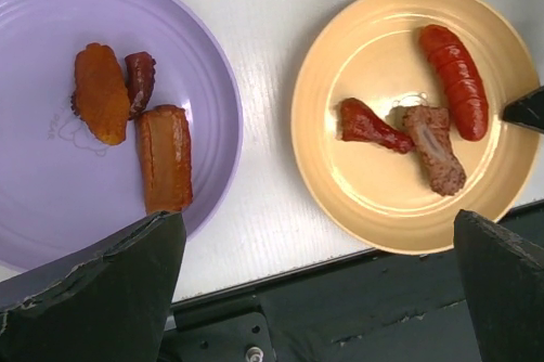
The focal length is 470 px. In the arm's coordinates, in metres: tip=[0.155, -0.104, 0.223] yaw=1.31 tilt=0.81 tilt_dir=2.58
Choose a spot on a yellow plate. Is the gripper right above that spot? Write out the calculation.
Yellow plate: pixel (376, 50)
Going straight down, the gripper lands at: (243, 163)
Offset right in the image ≈ 0.104 m
Offset up in the image ≈ 0.081 m
Image right, in the arm's axes = (cos(yaw), sin(yaw)) = (cos(1.31), sin(1.31)) = (0.258, 0.966)
Image up, in the arm's axes = (-sin(yaw), cos(yaw)) = (-0.966, 0.258)
Move = offset right × image right + offset up × image up = 0.104 × (0.258, 0.966) + 0.081 × (-0.966, 0.258) = (-0.051, 0.121) m
New position = tip + move = (0.155, -0.104) + (-0.051, 0.121) = (0.104, 0.017) m
Distance to move = √((-0.051)² + 0.121²) = 0.131 m
Lined up (within 0.02 m)? 0.131 ≥ 0.02, so no
